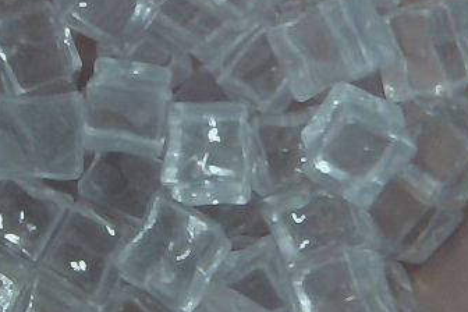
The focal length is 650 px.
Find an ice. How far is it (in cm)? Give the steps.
Location: (148, 123)
Edge pixels: (120, 151), (131, 61)
Span in the image = sqrt((131 - 120)^2 + (151 - 61)^2) = 91 px
Real span ≈ 2.6 cm
Depth = focal length * real span / span in the image = 650 * 2.6 / 91 = 18.6 cm
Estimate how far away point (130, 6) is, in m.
0.183
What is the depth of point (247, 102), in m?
0.187
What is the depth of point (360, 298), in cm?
18.0
